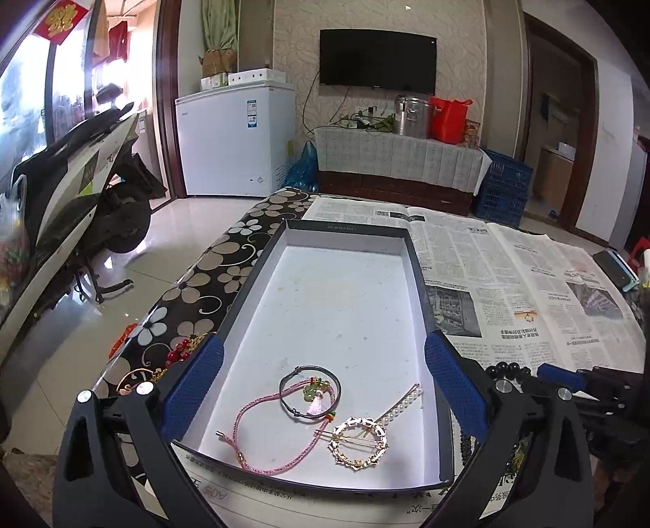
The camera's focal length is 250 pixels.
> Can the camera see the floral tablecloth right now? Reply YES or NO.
YES
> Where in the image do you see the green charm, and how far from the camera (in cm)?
[310, 390], 17.8 centimetres
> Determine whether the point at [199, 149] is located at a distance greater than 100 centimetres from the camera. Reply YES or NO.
YES
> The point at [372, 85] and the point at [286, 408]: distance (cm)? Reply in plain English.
About 205.1 centimetres.
